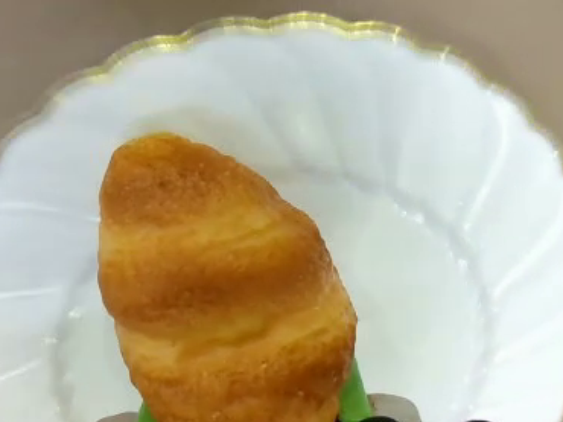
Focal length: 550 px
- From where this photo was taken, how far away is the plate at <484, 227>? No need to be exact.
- 6 inches
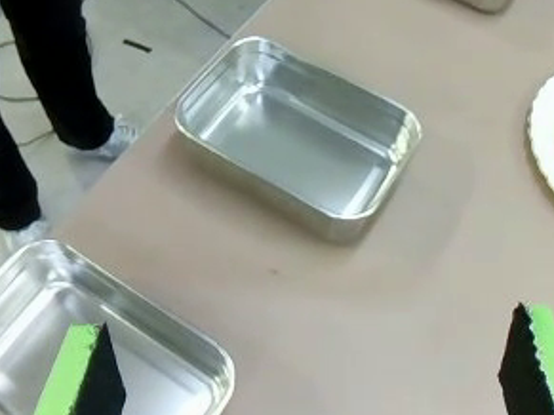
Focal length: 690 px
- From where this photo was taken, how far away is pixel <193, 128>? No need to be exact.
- 23 inches
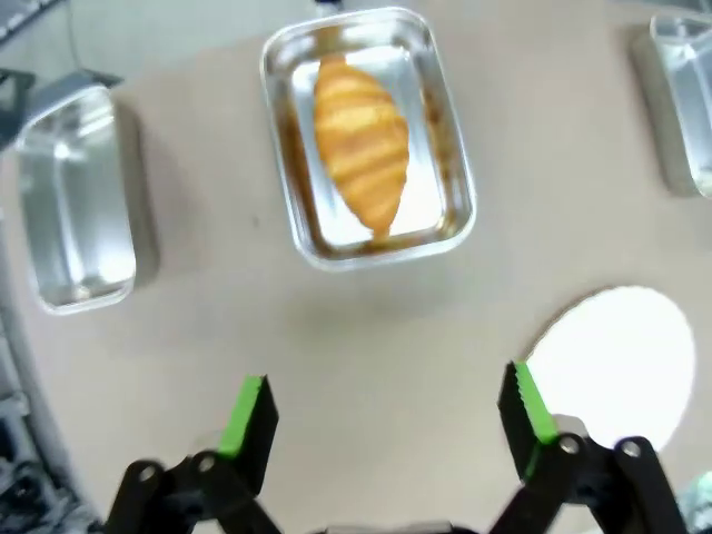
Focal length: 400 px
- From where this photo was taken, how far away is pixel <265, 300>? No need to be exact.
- 13 inches
